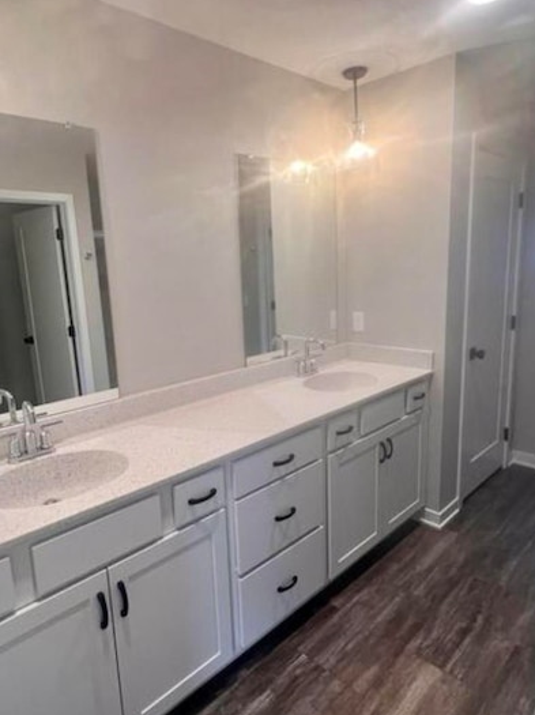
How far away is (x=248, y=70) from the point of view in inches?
85.6

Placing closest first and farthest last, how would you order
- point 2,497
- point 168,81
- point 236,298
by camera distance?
1. point 2,497
2. point 168,81
3. point 236,298

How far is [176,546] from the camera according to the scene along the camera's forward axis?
143cm

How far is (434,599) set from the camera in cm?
213

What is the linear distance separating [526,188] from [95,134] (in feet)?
8.86

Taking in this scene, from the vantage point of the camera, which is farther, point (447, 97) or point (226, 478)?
point (447, 97)

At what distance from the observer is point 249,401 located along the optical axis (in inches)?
82.9

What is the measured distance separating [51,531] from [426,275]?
2.10 meters

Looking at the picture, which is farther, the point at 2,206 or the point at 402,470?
the point at 402,470

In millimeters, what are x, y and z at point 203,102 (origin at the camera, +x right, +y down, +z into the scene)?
(-275, -1065, 2012)

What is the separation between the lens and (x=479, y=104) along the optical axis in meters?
2.54

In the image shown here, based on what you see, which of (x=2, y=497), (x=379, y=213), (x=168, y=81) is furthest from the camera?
(x=379, y=213)

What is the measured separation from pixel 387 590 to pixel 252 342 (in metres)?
1.27

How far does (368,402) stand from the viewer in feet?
6.98

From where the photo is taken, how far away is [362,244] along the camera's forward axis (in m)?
2.77

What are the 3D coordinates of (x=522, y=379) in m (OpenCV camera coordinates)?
(1.71, 0.15, 3.40)

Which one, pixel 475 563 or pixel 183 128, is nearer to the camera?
pixel 183 128

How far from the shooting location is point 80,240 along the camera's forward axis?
1.68 meters

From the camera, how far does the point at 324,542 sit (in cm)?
202

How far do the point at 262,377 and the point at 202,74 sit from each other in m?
1.36

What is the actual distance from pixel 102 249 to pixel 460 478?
7.64 ft

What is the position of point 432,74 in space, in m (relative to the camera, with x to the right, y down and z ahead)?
(0.78, -1.35, 2.36)

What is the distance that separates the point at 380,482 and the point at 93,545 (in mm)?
1452
